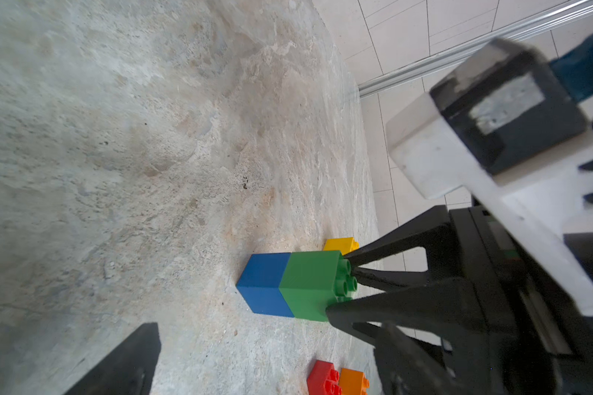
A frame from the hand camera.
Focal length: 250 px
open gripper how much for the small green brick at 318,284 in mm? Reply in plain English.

About 52 millimetres across.

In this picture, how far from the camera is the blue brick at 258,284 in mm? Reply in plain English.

176 millimetres, roughly.

